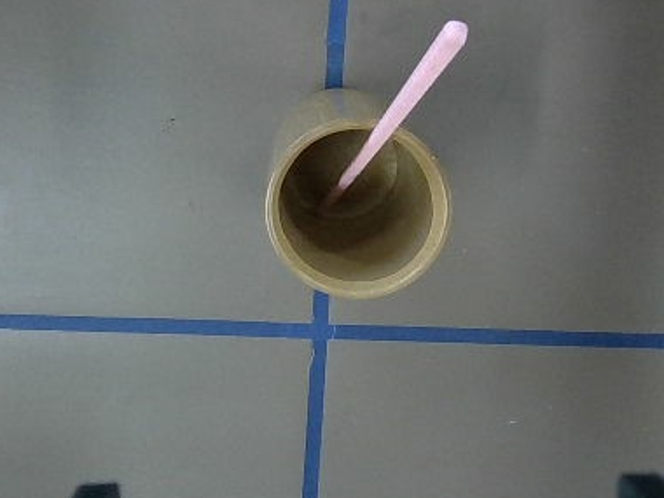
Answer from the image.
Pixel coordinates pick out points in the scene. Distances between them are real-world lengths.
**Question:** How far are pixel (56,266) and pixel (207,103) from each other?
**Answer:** 13.6 cm or so.

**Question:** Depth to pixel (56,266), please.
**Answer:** Depth: 48.8 cm.

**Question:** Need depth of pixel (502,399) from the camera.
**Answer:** Close to 52.8 cm.

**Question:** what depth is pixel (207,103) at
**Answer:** Around 46.2 cm.

